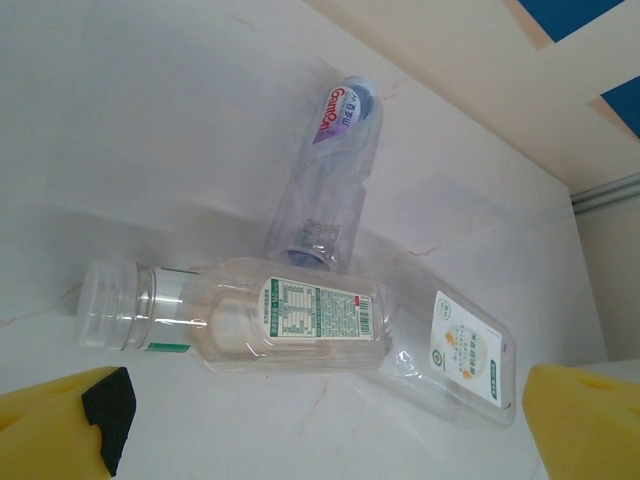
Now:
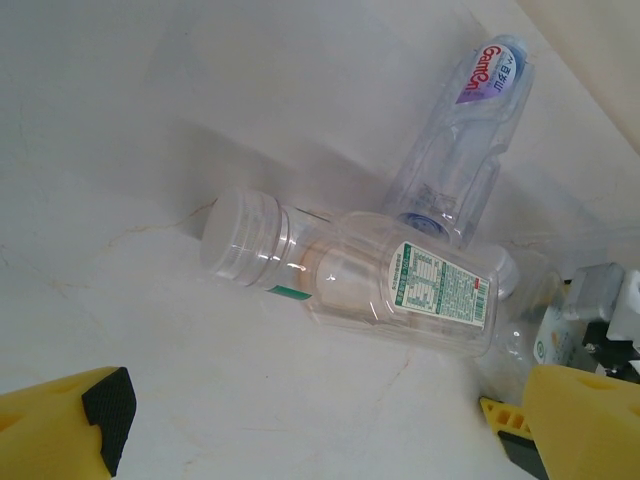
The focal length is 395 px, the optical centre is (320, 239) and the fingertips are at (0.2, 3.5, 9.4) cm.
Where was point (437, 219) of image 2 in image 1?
[310, 250]
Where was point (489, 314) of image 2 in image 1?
[377, 326]
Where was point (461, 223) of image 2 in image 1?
[336, 248]
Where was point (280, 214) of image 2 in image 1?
[140, 276]
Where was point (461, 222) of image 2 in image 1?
[336, 247]
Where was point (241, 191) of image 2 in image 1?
[99, 262]
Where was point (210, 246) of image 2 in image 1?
[79, 320]
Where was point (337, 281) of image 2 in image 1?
[212, 327]
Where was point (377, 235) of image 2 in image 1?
[243, 277]
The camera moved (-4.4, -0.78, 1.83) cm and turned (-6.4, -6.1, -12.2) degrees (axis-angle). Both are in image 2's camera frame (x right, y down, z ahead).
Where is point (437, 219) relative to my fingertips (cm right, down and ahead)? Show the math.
Same point in image 1: (310, 250)
Lens distortion: small
With the camera's turn undone = (310, 250) rotated by (6.4, 6.1, 12.2) degrees = (354, 208)
Disparity in x = 354 - 437 = -83 px
Pixels from centre = 354 - 320 = 34 px
Depth = (focal length * move right - pixels from centre * move ahead) / disparity = (395 * (-4.4) - 34 * 1.83) / (-83) = (-1738 - 62.22) / (-83) = -1800.22 / (-83) = 21.7 cm
Right of the camera = (x - centre x) * depth / focal length = (437 - 320) * 21.7 / 395 = 6.4 cm
Down from the camera = (y - centre y) * depth / focal length = (219 - 239) * 21.7 / 395 = -1.1 cm
From the fingertips = (right, down, depth) - fingertips = (6.4, -1.1, 21.7) - (0.2, 3.5, 9.4) = (6.2, -4.6, 12.3) cm
If I closed now, would that point be between the fingertips? no
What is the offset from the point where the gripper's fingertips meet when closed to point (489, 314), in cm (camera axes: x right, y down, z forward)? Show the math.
Same point in image 1: (377, 326)
Lens distortion: small
With the camera's turn undone = (377, 326) rotated by (6.4, 6.1, 12.2) degrees = (404, 297)
Disparity in x = 404 - 489 = -85 px
Pixels from centre = 404 - 320 = 84 px
Depth = (focal length * move right - pixels from centre * move ahead) / disparity = (395 * (-4.4) - 84 * 1.83) / (-85) = (-1738 - 153.72) / (-85) = -1891.72 / (-85) = 22.3 cm
Right of the camera = (x - centre x) * depth / focal length = (489 - 320) * 22.3 / 395 = 9.5 cm
Down from the camera = (y - centre y) * depth / focal length = (314 - 239) * 22.3 / 395 = 4.2 cm
From the fingertips = (right, down, depth) - fingertips = (9.5, 4.2, 22.3) - (0.2, 3.5, 9.4) = (9.3, 0.7, 12.9) cm
If I closed now, would that point be between the fingertips? no
